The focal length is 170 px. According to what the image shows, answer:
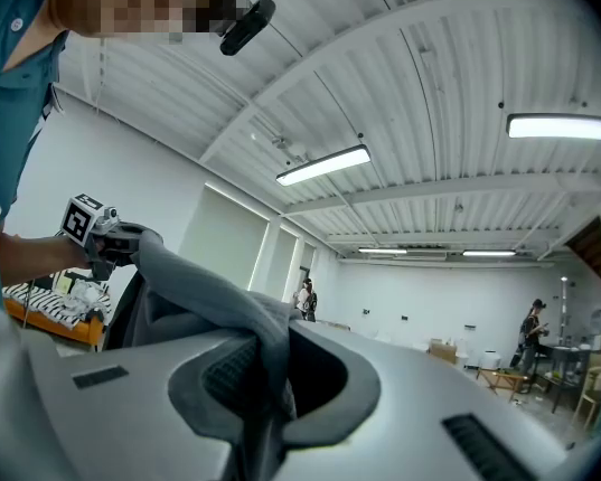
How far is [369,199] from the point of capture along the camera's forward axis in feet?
7.910

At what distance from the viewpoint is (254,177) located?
270.6cm

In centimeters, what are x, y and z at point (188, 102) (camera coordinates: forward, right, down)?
(133.3, -121.1, -157.0)

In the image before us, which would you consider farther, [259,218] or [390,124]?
[259,218]

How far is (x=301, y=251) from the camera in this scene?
4.243 meters

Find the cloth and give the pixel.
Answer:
(203, 292)

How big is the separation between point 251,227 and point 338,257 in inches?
119.35

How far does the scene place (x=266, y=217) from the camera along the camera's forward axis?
134.92 inches

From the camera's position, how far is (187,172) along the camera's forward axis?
2138 mm

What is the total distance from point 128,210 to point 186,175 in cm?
99.1

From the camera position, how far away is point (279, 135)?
1.419 m

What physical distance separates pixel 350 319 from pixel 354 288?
925mm

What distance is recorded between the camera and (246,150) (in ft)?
6.806

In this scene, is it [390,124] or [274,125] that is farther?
[274,125]

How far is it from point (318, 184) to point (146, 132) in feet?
8.565

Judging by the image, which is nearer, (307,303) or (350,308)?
(307,303)

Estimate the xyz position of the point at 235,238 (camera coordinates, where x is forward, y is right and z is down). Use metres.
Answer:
(2.986, -1.200, -0.032)

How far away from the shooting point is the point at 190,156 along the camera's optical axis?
199.1cm
